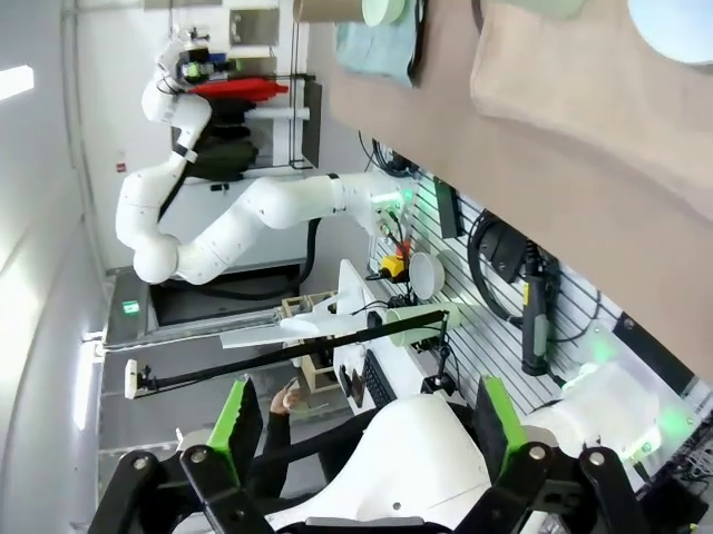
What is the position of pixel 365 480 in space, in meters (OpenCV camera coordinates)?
(0.004, 0.210, 0.382)

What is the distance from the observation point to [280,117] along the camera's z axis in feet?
14.072

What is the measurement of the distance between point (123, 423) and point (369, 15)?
3.451 metres

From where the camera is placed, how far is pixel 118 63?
3.185m

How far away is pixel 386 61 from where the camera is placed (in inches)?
28.28

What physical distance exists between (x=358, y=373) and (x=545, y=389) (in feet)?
2.575

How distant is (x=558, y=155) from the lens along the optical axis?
41.9 cm

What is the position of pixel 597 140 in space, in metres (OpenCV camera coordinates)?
(0.244, -0.140, 0.353)

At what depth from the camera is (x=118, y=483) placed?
0.256 ft

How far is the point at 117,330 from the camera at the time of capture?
3.740 metres

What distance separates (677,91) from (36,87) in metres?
3.693

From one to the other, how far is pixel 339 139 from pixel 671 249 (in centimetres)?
351.4

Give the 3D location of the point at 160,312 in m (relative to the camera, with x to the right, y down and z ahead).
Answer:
(-2.463, 0.437, 4.547)

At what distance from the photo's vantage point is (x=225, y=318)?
4588mm

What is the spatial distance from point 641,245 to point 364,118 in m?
0.711

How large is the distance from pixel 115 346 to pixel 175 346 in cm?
61.6

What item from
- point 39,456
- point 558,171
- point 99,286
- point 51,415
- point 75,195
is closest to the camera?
point 558,171

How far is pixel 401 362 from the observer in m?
1.110

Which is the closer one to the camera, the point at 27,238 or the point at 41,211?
the point at 27,238

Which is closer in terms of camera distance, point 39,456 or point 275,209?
point 275,209

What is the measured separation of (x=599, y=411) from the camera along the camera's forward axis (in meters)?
0.429

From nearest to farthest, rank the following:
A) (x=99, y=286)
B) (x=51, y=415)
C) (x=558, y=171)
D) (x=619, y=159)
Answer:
(x=619, y=159), (x=558, y=171), (x=51, y=415), (x=99, y=286)
